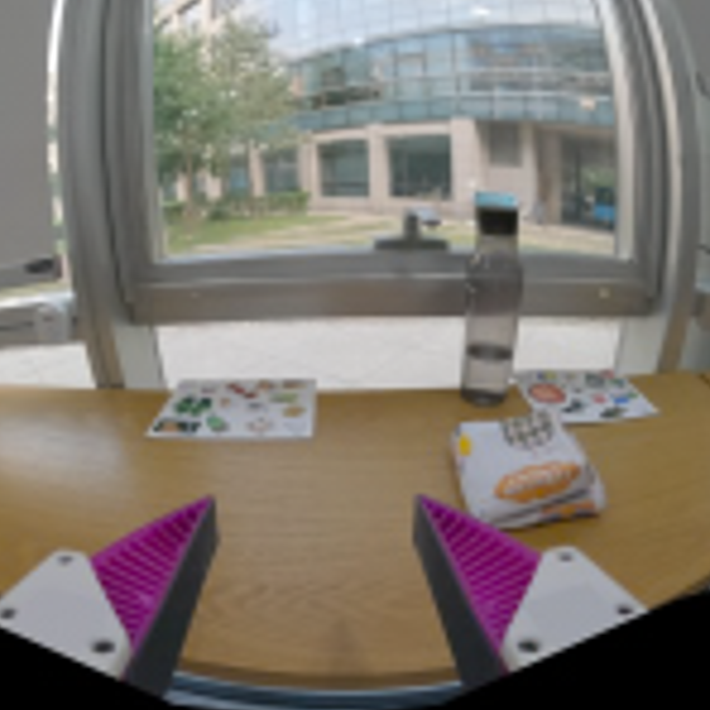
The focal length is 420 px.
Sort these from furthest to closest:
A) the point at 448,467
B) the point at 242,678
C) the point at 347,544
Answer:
the point at 448,467
the point at 347,544
the point at 242,678

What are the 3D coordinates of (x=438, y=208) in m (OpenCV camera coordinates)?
(0.154, -0.257, 0.705)

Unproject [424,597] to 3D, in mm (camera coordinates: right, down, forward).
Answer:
(67, 212, 322)

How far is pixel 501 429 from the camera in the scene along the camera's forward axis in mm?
474

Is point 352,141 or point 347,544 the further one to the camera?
point 352,141

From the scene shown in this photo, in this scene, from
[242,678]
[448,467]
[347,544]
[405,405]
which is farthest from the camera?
[405,405]

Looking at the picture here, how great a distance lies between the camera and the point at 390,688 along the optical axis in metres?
0.264

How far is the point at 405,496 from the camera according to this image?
17.57 inches

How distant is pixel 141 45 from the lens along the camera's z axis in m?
0.512

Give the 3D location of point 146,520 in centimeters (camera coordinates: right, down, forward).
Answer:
(-22.5, 18.6, 39.6)

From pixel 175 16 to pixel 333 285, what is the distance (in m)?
0.611

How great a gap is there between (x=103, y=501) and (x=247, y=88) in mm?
691

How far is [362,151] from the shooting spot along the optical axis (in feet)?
2.196

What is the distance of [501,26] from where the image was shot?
56.1 cm

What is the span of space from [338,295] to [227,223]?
244 mm

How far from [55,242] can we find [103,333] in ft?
0.611

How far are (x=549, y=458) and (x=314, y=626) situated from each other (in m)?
0.283

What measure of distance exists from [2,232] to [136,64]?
0.389 meters

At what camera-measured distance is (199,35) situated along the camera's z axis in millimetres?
560

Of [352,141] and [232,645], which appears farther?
[352,141]

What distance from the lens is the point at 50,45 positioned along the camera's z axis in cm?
40.8

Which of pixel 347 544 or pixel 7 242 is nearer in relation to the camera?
pixel 347 544

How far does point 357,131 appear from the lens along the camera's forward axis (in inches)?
25.81
